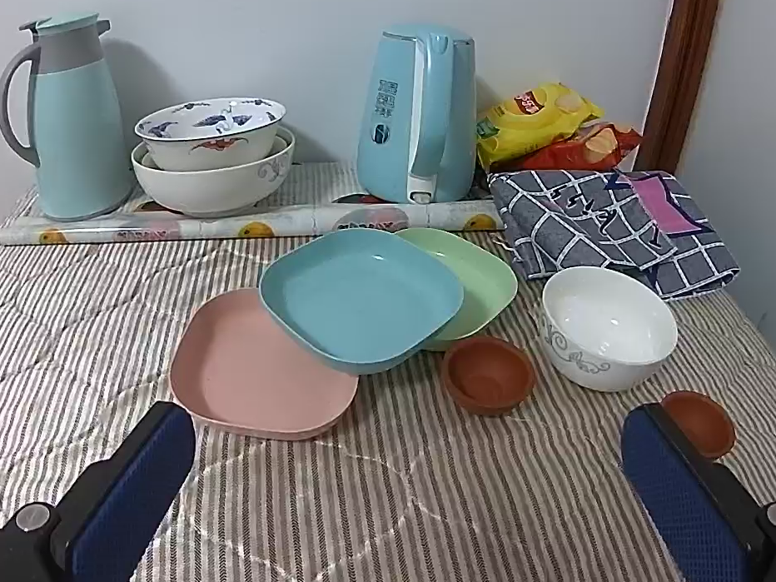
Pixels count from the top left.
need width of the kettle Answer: 130 mm
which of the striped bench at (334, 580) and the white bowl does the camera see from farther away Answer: the white bowl
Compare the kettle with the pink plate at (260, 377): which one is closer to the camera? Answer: the pink plate
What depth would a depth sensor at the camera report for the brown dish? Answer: 399 mm
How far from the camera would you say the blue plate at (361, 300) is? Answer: 416 mm
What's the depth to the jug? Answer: 463 mm
